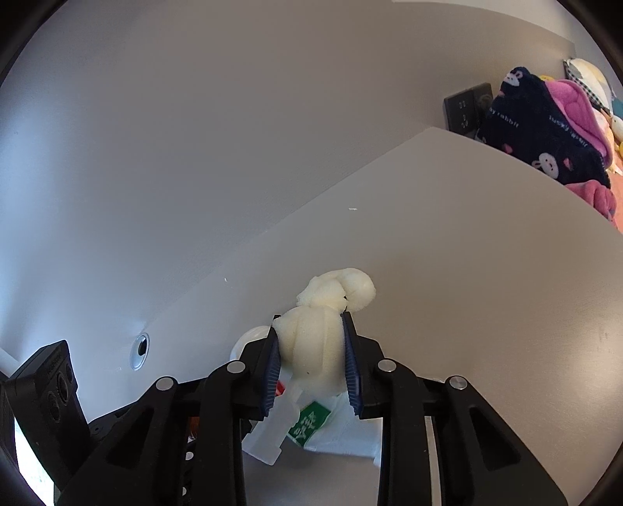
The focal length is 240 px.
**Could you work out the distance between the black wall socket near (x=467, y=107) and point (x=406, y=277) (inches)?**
14.6

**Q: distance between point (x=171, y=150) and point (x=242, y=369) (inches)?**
9.2

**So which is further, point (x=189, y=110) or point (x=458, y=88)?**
point (x=458, y=88)

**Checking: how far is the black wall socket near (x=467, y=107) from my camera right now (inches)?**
11.6

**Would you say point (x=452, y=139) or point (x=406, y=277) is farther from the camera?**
point (x=452, y=139)

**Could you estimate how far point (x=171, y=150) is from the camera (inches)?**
7.8

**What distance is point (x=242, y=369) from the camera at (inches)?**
2.9

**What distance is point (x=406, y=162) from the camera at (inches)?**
10.8

